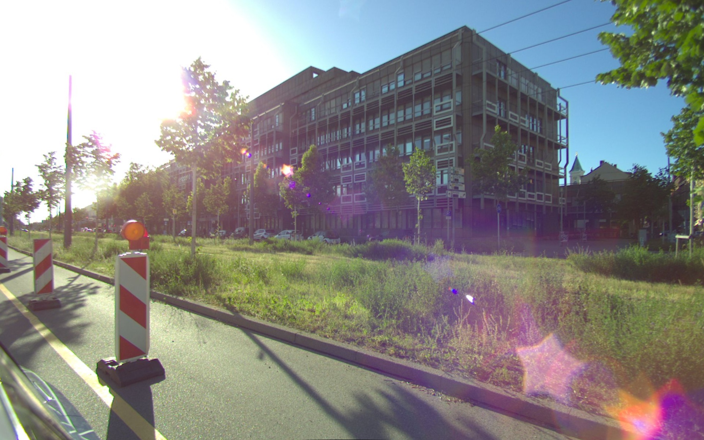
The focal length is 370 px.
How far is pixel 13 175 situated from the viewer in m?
52.8

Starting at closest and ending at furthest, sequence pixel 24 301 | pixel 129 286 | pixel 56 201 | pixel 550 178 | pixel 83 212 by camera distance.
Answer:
pixel 24 301, pixel 129 286, pixel 56 201, pixel 550 178, pixel 83 212

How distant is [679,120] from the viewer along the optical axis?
1169 cm

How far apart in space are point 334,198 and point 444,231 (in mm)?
12613

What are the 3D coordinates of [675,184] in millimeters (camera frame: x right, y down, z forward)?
(24502, -2478, 27268)

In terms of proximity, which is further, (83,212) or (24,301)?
(83,212)

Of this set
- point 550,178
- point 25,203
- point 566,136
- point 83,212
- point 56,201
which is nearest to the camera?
point 56,201

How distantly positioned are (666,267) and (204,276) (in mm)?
12352

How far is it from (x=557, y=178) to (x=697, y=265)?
45.5m

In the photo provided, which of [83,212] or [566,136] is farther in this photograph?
[83,212]

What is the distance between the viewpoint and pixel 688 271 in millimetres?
9883

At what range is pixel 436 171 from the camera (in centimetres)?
1877

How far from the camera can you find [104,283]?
9.63 m

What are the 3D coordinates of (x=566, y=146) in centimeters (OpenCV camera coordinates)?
(3010, -958, 5002)

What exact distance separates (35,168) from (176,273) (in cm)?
2319

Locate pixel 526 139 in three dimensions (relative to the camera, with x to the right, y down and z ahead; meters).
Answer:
(21.94, -9.34, 44.60)

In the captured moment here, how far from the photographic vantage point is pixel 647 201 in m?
33.8

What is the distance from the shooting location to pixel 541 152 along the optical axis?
47830 mm

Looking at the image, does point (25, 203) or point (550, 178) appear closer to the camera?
point (25, 203)

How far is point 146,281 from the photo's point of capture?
9042 millimetres

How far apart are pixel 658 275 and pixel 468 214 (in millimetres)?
26008

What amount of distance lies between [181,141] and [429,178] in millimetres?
11442

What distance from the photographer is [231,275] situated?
31.8 feet
